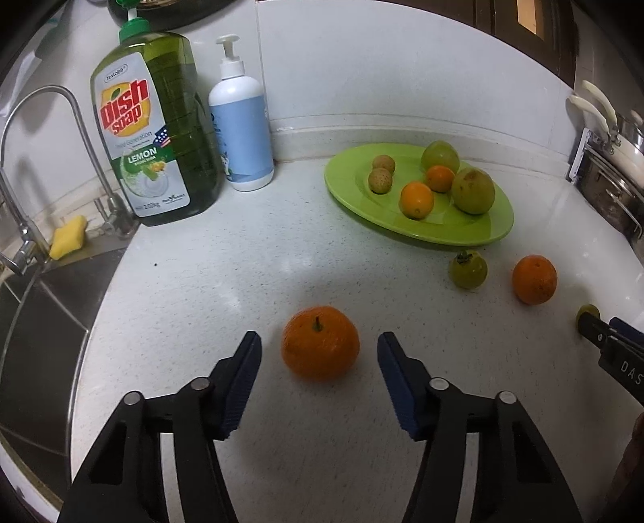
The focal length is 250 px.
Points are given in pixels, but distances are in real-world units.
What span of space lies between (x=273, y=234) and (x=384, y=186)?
0.120m

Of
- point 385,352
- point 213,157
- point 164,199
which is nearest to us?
point 385,352

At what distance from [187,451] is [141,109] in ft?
0.821

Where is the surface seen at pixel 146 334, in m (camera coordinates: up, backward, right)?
(-0.047, -0.151, -0.131)

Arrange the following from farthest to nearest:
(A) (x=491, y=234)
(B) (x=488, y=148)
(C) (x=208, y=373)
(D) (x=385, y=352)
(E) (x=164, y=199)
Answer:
(B) (x=488, y=148) → (E) (x=164, y=199) → (A) (x=491, y=234) → (C) (x=208, y=373) → (D) (x=385, y=352)

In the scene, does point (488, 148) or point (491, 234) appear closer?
point (491, 234)

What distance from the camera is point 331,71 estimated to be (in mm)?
244

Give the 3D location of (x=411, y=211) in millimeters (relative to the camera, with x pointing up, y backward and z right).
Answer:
(55, -203, 82)

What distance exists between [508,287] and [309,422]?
0.185m

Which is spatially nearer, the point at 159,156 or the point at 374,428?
the point at 374,428

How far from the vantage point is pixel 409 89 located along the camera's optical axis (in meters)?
0.266

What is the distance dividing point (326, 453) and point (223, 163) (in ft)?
0.939

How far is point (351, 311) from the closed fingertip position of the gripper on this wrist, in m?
0.038

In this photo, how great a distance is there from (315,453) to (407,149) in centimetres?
36.4

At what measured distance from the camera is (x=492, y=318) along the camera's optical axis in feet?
0.484

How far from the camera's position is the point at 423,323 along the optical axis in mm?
151

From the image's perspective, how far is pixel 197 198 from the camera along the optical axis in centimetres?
23.7

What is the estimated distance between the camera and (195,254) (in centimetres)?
20.6

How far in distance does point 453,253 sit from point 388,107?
243mm

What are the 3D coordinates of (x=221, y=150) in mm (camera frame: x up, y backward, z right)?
(135, -233, -108)

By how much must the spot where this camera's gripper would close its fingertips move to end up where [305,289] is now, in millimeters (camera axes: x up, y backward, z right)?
(23, -44, -10)

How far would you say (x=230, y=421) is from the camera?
66mm

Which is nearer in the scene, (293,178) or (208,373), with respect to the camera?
(208,373)

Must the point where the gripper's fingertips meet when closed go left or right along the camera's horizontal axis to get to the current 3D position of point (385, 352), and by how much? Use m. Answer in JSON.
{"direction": "right", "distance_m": 0.029}

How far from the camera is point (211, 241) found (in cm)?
21.6

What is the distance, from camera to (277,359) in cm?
14.0

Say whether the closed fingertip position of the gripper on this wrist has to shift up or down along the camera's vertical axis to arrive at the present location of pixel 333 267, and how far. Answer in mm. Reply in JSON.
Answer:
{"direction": "up", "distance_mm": 39}
